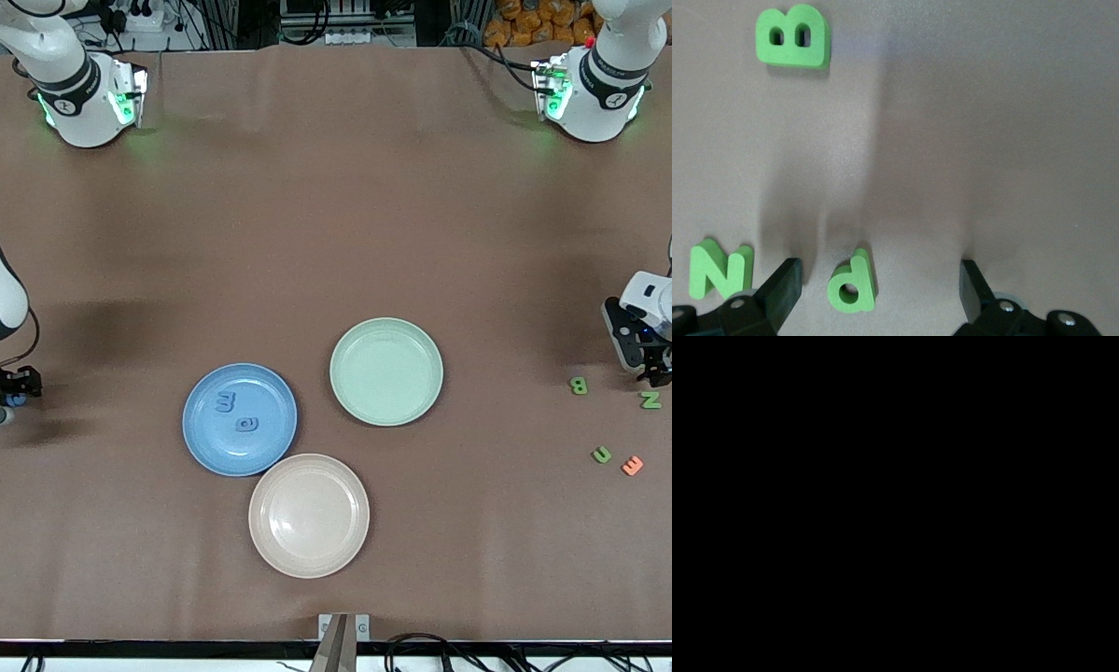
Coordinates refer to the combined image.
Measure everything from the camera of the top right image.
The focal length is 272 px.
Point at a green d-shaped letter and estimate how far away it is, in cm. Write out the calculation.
Pixel: (852, 284)
Edges: (827, 286), (872, 278)
Size in the image = √((872 − 827)² + (286 − 278)²) = 46 px
Actual size ≈ 2.5 cm
Distance from the camera = focal length × actual size / size in the image = 272 × 2.5 / 46 = 14.8 cm
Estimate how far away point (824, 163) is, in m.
0.136
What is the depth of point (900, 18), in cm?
12.2
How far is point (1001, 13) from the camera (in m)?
0.119
